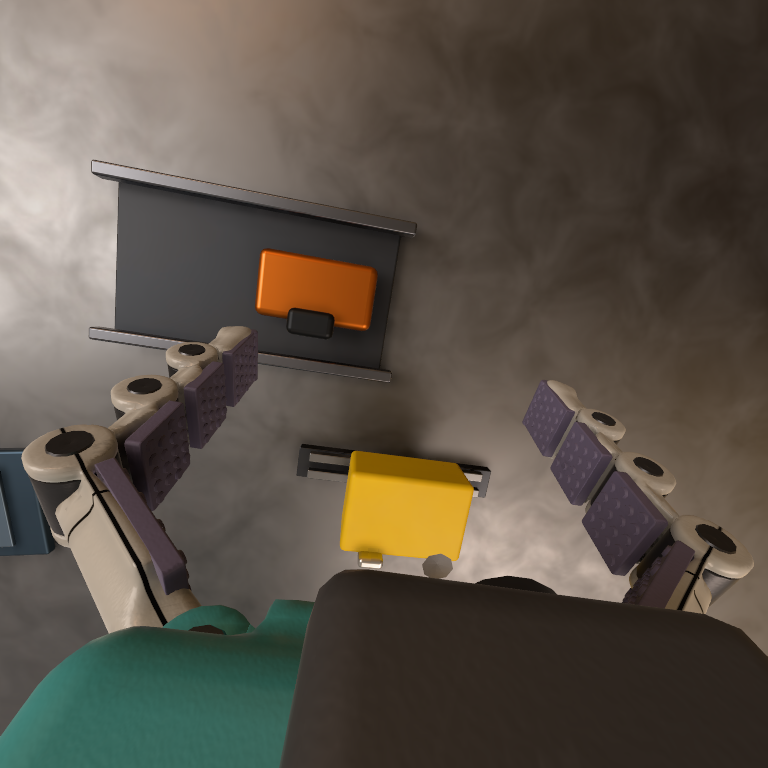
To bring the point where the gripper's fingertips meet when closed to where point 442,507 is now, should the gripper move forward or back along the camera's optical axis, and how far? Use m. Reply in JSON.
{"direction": "forward", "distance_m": 0.105}

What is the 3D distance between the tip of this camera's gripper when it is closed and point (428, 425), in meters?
0.191

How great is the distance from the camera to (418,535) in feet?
0.843

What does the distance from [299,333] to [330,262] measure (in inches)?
2.30

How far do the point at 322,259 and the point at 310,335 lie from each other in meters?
0.058

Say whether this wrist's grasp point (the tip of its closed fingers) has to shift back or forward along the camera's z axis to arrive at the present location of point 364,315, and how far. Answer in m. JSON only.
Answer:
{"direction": "forward", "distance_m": 0.126}

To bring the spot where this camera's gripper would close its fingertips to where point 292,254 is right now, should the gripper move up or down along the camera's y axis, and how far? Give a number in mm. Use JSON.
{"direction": "up", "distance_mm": 94}

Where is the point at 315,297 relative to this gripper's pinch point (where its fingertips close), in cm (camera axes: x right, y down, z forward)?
(-5.8, -6.3, 12.0)

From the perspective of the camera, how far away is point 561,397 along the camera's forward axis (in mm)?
135

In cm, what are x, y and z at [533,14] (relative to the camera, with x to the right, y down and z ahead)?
(11.6, -28.7, 27.6)

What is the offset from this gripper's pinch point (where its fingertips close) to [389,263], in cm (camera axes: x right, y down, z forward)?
(-0.1, -9.8, 14.6)

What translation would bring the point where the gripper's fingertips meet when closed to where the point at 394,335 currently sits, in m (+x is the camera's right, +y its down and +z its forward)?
(0.003, -0.041, 0.165)

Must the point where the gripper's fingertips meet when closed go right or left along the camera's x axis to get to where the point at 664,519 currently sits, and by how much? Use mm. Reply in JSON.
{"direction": "right", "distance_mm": 62}

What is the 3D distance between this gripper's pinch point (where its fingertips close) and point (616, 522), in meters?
0.088

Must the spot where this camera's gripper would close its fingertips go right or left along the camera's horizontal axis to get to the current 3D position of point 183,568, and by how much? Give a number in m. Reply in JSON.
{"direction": "left", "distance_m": 0.039}

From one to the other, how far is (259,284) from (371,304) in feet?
0.279

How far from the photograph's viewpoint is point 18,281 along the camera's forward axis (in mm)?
284

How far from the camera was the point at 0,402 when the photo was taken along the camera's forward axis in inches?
11.84

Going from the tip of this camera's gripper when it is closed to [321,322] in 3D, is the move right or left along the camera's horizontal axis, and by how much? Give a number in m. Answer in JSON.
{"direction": "left", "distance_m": 0.052}

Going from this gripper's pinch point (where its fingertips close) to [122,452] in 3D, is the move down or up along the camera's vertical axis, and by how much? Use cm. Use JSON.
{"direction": "down", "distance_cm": 1.9}
